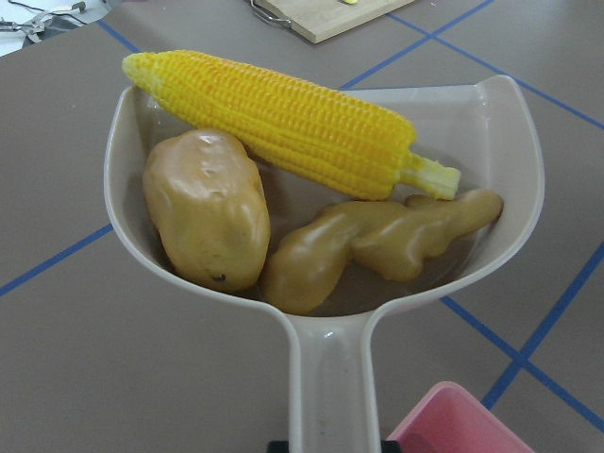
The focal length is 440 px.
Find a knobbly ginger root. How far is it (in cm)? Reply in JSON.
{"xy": [389, 236], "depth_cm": 19.7}
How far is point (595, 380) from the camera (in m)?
0.405
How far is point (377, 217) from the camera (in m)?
0.203
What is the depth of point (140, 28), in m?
0.714
